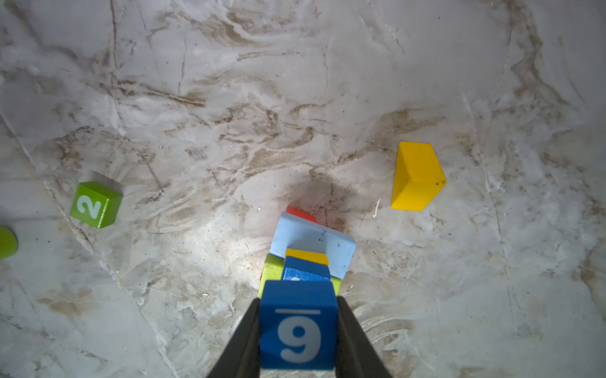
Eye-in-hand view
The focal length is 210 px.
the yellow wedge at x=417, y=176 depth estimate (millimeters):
167
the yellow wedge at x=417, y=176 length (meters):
0.057
